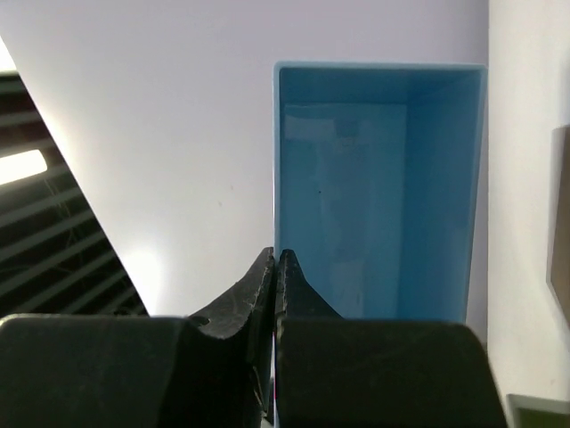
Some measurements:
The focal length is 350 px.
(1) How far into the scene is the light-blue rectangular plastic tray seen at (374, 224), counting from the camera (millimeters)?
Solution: about 191 mm
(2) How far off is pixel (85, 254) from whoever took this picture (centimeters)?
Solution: about 300.3 cm
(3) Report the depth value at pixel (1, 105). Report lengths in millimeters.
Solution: about 2648 mm
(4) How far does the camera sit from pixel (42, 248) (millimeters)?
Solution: about 2693 mm
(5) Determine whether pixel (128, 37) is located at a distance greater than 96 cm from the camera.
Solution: no
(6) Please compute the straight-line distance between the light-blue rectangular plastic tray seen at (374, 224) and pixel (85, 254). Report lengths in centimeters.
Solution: about 338.4 cm
